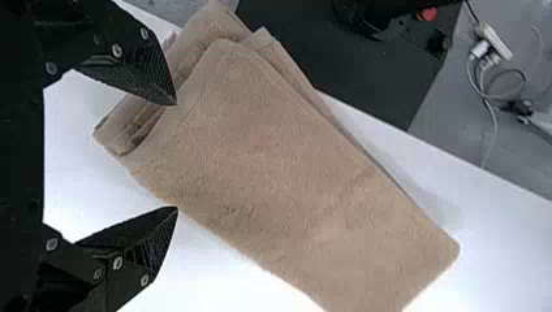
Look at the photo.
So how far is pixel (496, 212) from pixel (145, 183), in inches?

17.7 in

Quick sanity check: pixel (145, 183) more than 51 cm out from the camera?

no

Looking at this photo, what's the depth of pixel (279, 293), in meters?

0.352 m

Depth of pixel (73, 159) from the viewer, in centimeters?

25.8 cm

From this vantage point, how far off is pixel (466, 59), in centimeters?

120.8 cm

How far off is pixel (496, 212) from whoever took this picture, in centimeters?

38.9 cm

